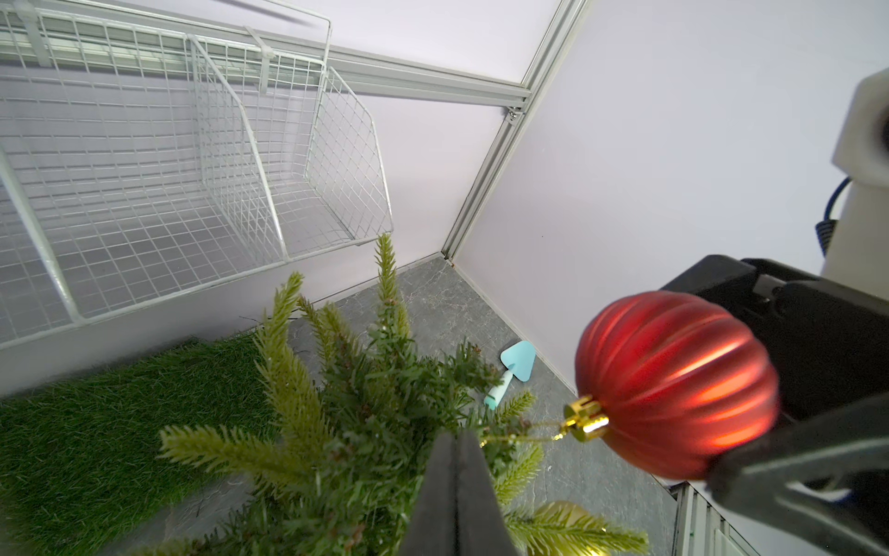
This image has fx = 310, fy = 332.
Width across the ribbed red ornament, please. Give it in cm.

4.8cm

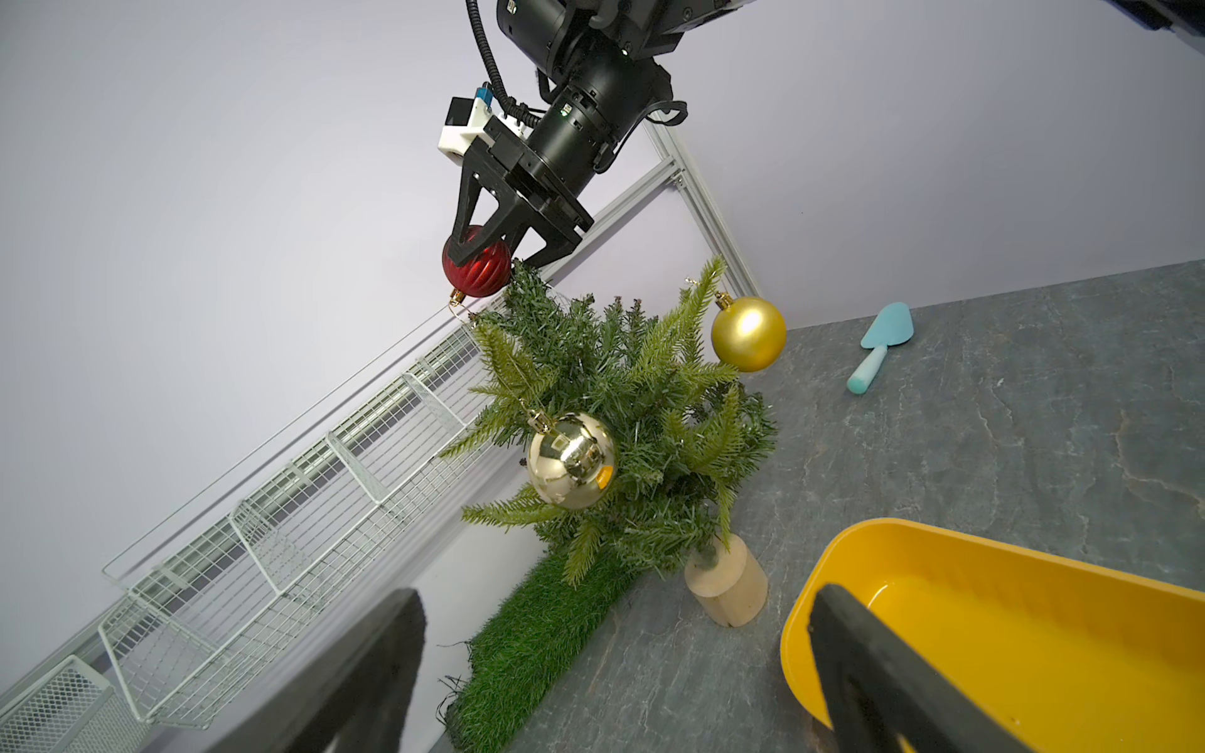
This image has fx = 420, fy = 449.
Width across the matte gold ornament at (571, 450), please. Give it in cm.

5.4cm

